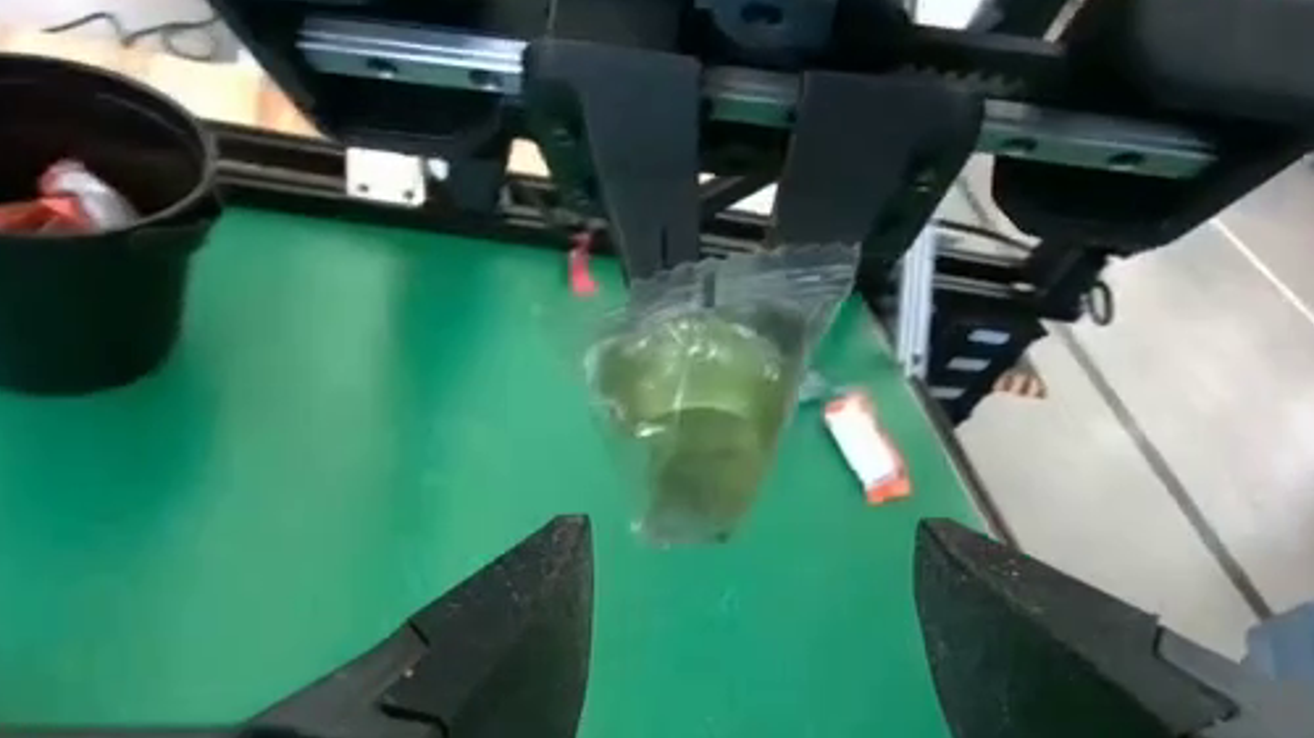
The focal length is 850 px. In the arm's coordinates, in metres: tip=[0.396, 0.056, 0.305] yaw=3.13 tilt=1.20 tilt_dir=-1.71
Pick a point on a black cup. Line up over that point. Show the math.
Black cup: pixel (51, 308)
Spot straight below the gripper: below the image
Gap right in the image ≈ -0.238 m
Gap up in the image ≈ 0.240 m
Image right, in the arm's axes = (cos(yaw), sin(yaw)) = (cos(3.13), sin(3.13)) = (-1.000, 0.012)
Image up, in the arm's axes = (-sin(yaw), cos(yaw)) = (-0.012, -1.000)
Move = gap right * image right + gap up * image up = -0.238 * (-1.000, 0.012) + 0.240 * (-0.012, -1.000) = (0.235, -0.243) m
Goal = tip + move = (0.396, 0.056) + (0.235, -0.243) = (0.631, -0.187) m
Length of the move = sqrt(0.235^2 + (-0.243)^2) = 0.338 m
Lined up before moving (within 0.02 m)? 0.338 >= 0.02, so no
